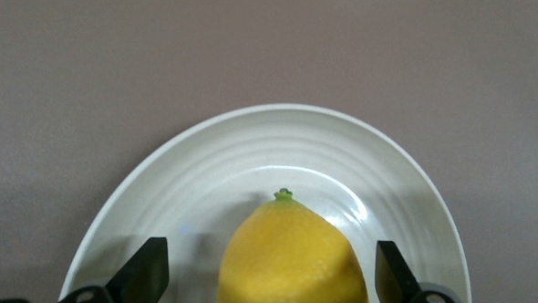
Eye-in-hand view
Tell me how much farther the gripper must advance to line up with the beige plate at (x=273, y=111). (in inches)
0.6in
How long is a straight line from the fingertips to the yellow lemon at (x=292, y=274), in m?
0.042m
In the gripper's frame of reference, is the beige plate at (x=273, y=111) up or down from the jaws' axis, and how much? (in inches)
2.6in up
